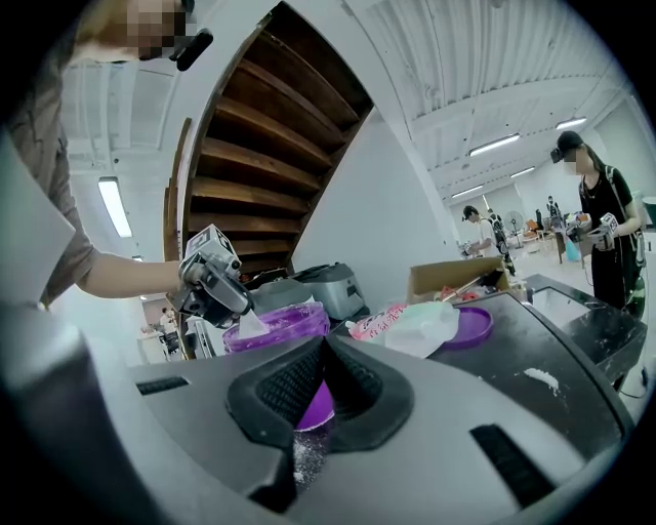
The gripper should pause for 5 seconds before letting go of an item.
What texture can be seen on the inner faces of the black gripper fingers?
A bumpy, grid-like texture
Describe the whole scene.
A wide-angle view looks over a dark counter holding purple containers, a plastic bag, a cardboard box and a grey appliance, with a black gripper in front. A person on the left reaches in with a hand-held device, and wooden stairs rise behind the counter. Other people stand further back in a bright white room with ceiling lights.
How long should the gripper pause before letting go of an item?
5 seconds
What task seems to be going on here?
Someone seems to be using hand-held grippers to handle purple containers and a white powdery material at a counter.
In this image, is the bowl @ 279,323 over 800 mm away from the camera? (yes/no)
No
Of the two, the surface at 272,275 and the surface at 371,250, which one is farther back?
The surface at 371,250
